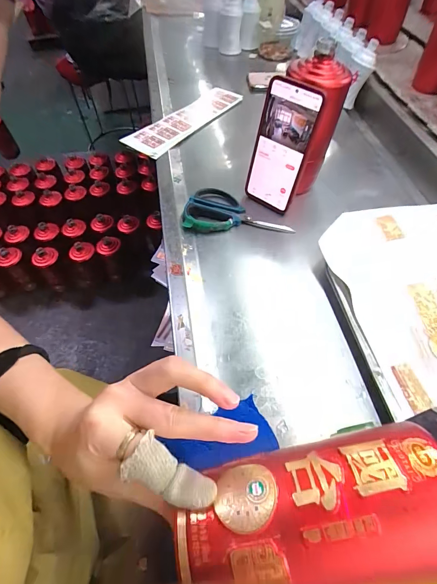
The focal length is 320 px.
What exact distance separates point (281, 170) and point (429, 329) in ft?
0.939

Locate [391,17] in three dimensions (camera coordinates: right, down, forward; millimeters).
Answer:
(440, -695, 811)

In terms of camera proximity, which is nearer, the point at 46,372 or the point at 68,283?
the point at 46,372

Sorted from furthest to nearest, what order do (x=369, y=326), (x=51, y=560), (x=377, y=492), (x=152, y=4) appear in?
(x=152, y=4) → (x=369, y=326) → (x=51, y=560) → (x=377, y=492)

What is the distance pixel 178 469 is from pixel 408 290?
0.360 m

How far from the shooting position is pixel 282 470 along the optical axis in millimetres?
199

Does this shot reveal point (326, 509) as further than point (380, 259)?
No

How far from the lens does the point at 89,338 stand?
3.449ft

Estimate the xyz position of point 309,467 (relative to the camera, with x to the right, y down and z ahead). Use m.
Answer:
(0.056, 0.107, 0.195)

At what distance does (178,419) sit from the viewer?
20.8 cm

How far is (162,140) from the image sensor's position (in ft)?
1.941

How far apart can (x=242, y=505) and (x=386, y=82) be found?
2.874 feet

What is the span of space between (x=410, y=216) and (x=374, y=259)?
10.1 centimetres

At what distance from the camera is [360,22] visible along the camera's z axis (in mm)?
781

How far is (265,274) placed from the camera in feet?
1.778

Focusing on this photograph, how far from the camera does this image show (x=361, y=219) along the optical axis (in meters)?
0.444

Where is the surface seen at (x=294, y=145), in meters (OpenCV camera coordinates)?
(0.105, -0.201, 0.440)

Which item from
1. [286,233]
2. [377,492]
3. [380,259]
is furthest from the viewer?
[286,233]

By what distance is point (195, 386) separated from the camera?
21.4 cm

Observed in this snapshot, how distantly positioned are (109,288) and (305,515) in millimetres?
1055

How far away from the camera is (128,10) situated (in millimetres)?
1190

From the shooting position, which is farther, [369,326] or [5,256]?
[5,256]

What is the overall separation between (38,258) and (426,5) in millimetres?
1497
